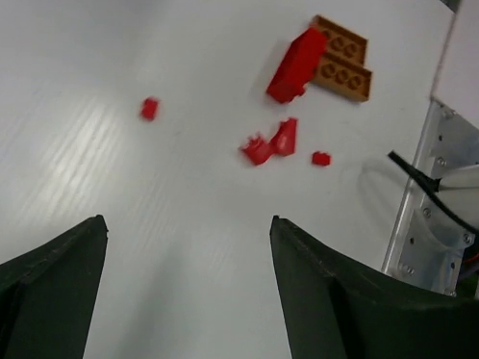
L/R offset to the long red brick at pixel (x=296, y=66) from the tips? Give it in centimeters.
Answer:
For the long red brick at pixel (x=296, y=66): 8.8 centimeters right.
